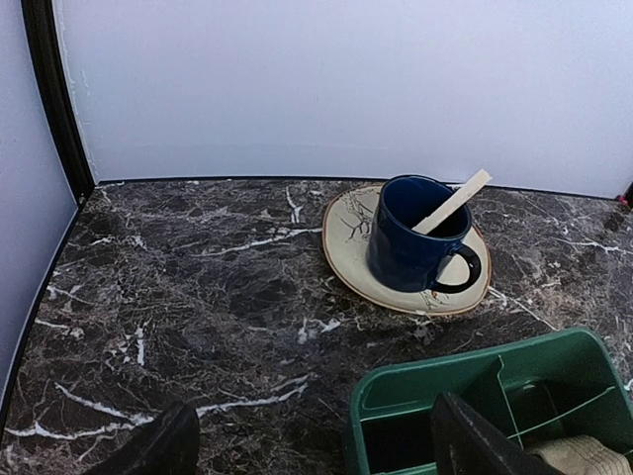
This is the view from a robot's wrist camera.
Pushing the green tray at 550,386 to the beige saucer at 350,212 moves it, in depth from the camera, farther
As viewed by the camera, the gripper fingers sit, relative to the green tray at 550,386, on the left.
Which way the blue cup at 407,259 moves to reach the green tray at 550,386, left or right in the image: right.
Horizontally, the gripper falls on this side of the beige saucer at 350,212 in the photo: left
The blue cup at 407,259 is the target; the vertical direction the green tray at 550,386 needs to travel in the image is up.
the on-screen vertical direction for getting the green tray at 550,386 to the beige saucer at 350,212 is up
